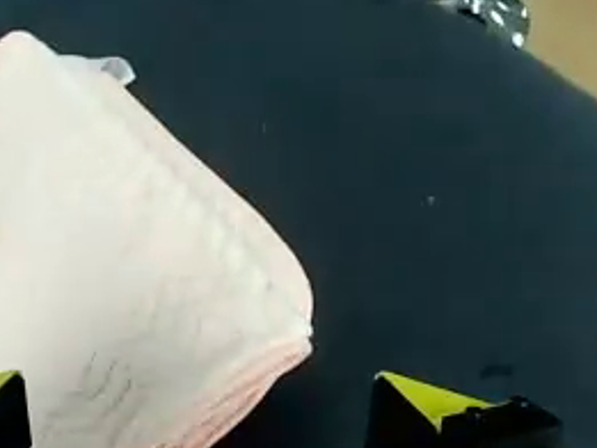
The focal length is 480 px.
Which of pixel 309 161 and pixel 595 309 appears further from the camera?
pixel 309 161

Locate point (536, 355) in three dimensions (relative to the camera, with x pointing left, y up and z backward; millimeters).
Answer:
(-130, -68, -229)

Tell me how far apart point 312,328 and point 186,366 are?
0.07 meters

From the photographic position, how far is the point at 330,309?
0.26 m

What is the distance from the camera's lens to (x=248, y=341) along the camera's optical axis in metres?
0.23

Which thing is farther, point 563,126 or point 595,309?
point 563,126

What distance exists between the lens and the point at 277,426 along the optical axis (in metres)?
0.24

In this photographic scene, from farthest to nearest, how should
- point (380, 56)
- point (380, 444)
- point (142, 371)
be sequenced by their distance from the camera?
1. point (380, 56)
2. point (142, 371)
3. point (380, 444)

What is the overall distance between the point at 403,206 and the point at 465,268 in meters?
0.05

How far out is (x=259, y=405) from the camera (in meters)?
0.24

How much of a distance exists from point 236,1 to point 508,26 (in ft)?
3.50

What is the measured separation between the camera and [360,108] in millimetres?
309

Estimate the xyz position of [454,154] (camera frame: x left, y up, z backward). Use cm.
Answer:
(-9.7, 4.2, -28.4)

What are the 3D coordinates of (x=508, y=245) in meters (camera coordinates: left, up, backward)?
(-0.121, -0.012, -0.256)

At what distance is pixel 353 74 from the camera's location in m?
0.32

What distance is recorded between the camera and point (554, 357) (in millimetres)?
227

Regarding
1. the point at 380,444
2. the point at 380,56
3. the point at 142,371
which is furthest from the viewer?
the point at 380,56

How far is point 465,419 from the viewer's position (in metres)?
0.08

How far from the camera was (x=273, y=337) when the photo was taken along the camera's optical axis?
0.755ft

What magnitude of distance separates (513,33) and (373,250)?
117.0 centimetres

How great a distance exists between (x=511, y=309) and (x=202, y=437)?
0.17 m

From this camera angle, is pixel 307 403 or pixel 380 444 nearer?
pixel 380 444

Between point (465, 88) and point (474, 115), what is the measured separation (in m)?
0.02
